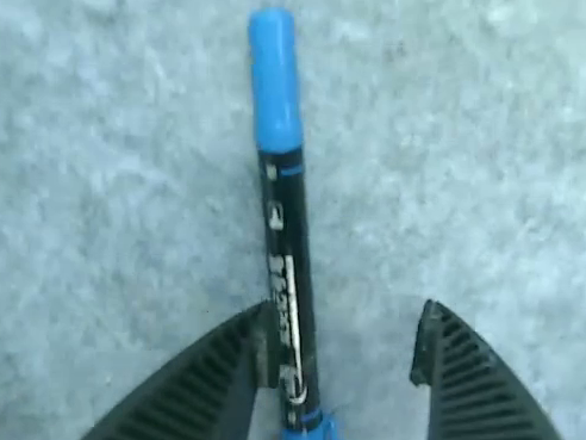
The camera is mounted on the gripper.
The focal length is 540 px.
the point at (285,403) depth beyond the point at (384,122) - 0.020 m
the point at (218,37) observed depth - 0.113 m
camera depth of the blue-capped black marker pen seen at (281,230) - 0.122 m
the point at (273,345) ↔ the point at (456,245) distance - 0.050 m
